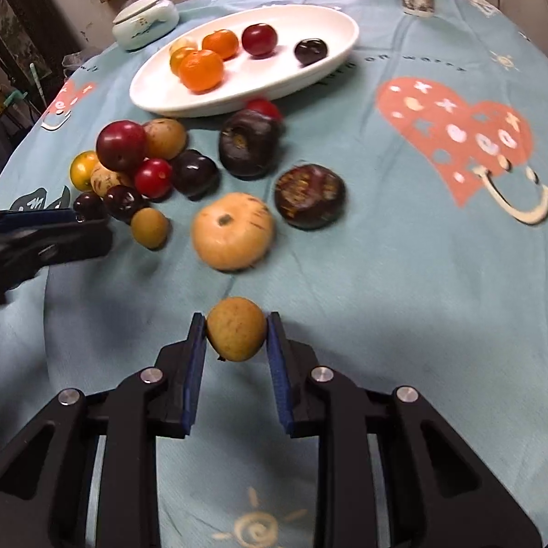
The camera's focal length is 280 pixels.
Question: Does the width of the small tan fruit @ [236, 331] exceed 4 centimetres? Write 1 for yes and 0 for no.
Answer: 0

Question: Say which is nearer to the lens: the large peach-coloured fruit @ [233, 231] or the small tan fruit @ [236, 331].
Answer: Looks like the small tan fruit.

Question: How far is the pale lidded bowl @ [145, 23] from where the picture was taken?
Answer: Approximately 370 millimetres.

